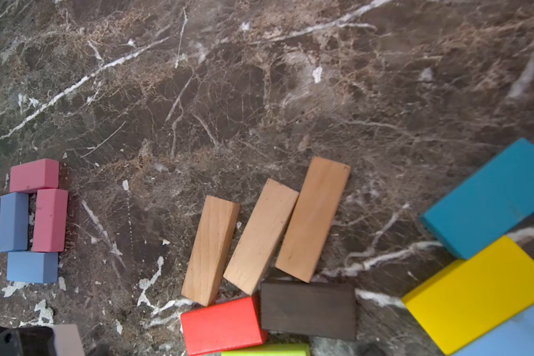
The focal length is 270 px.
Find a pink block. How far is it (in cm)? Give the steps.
Position in the image: (52, 198)
Edges: (35, 219), (65, 222)
Size in the image = √((65 − 35)² + (222 − 219)²) = 30 px
Physical size ≈ 3.0 cm
Distance from the camera = focal length × physical size / size in the image = 270 × 3.0 / 30 = 27.0 cm
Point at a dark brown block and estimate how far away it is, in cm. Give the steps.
Position in the image: (302, 308)
Edges: (260, 307), (355, 312)
Size in the image = √((355 − 260)² + (312 − 307)²) = 95 px
Physical size ≈ 5.9 cm
Distance from the camera = focal length × physical size / size in the image = 270 × 5.9 / 95 = 16.8 cm
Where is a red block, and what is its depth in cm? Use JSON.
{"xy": [221, 327], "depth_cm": 19.4}
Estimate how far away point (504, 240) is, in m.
0.14
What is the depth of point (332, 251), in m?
0.18
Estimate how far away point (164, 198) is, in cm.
24.1
